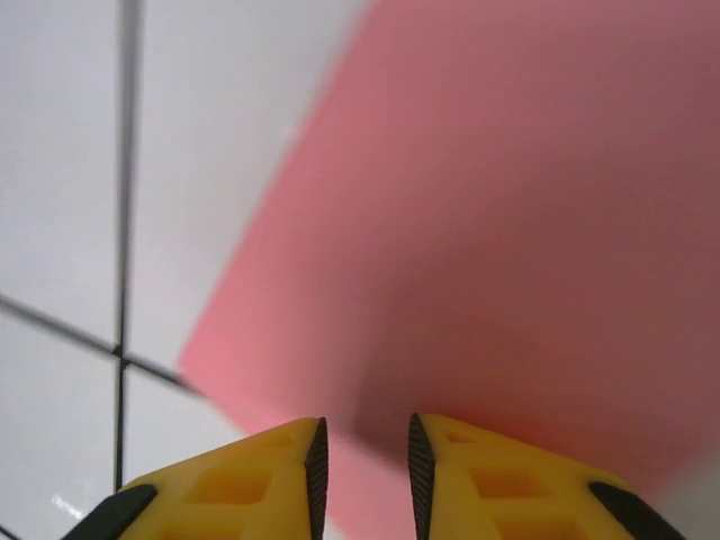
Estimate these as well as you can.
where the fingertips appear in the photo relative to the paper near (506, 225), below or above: below
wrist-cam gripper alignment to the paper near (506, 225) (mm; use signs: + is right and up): 25, 44
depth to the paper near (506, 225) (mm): 82
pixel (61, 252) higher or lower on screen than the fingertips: higher
